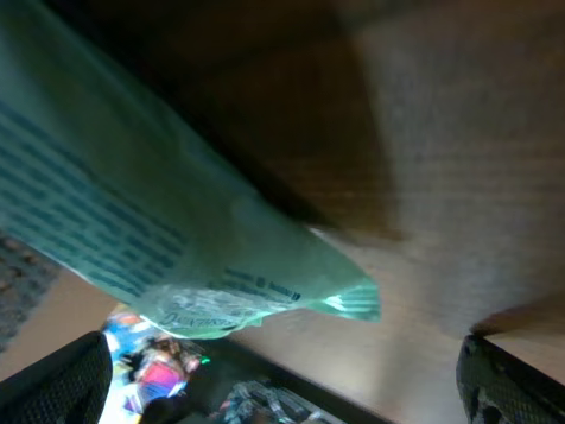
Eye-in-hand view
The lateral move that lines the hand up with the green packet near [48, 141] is 3.7 cm to the left.
